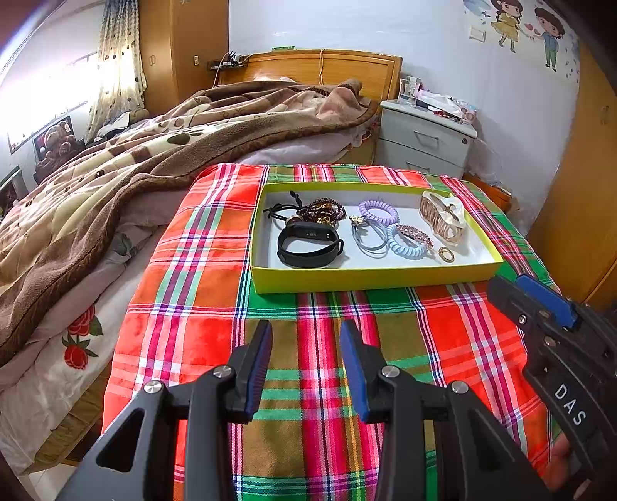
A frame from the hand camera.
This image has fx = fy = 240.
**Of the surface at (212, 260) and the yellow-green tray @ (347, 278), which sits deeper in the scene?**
Farther: the surface at (212, 260)

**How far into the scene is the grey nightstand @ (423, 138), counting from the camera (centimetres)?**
Its depth is about 75 centimetres.

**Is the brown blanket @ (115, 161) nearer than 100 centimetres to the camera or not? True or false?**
True

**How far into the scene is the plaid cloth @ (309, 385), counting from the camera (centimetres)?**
It's 16 centimetres away.

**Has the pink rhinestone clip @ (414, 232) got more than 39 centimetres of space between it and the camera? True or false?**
False

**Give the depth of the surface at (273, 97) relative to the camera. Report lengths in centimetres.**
About 92 centimetres.

